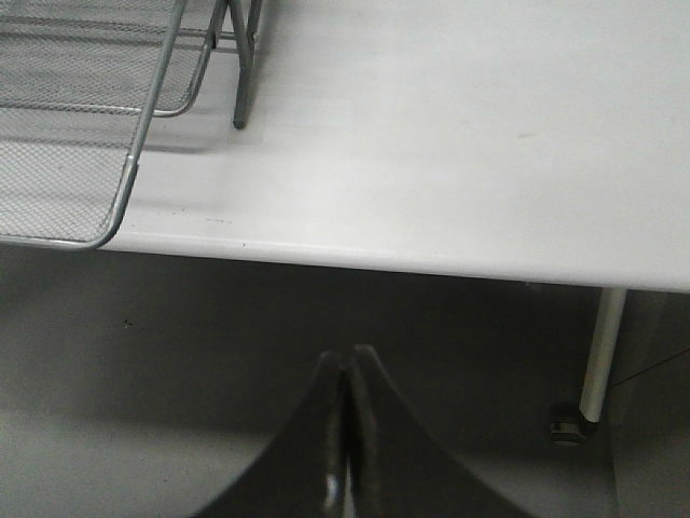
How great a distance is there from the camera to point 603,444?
1.024 metres

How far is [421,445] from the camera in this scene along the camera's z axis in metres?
0.075

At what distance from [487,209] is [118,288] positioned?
1.016 meters

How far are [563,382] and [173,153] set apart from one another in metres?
0.931

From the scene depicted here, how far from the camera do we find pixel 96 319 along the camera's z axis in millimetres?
1185

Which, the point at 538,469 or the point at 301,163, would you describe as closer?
the point at 301,163

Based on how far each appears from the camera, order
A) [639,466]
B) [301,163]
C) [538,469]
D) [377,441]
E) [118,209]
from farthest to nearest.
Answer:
[538,469], [639,466], [301,163], [118,209], [377,441]

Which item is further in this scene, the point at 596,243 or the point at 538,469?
the point at 538,469

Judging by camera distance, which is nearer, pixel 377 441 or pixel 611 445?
pixel 377 441

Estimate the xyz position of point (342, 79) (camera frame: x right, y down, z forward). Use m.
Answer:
(0.001, -0.151, 0.482)

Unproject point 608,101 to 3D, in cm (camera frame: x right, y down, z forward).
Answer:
(23.2, -12.5, 46.5)

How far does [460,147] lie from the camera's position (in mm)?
447

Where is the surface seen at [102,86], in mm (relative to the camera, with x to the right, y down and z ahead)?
(-211, -141, 473)

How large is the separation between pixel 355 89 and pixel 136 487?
921 millimetres

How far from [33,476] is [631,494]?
1088mm

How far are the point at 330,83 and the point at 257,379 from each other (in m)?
0.784

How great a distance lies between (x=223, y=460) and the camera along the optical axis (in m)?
1.053

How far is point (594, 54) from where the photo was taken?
489 mm

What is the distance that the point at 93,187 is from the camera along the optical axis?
43.6 centimetres

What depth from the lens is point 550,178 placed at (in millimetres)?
432

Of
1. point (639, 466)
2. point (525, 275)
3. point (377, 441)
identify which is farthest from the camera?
point (639, 466)

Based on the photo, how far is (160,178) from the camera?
0.439 meters

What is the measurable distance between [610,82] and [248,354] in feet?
2.887
